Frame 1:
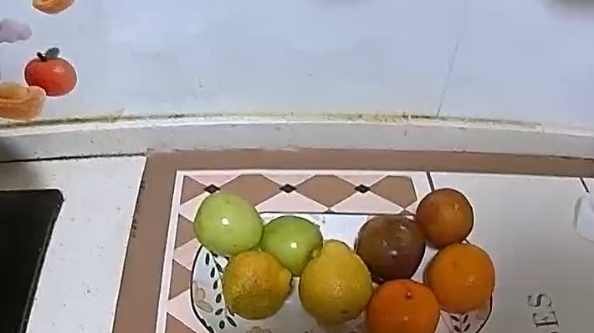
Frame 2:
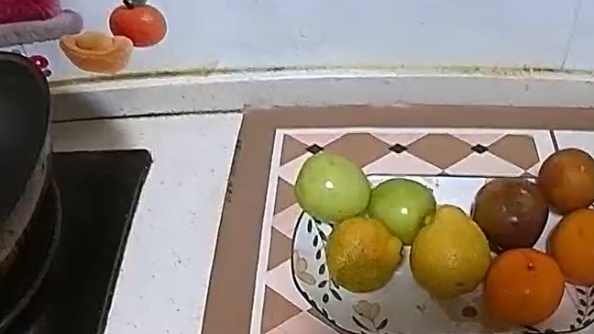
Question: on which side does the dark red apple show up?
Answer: Right

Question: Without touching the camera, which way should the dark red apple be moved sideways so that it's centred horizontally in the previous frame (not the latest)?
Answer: Left

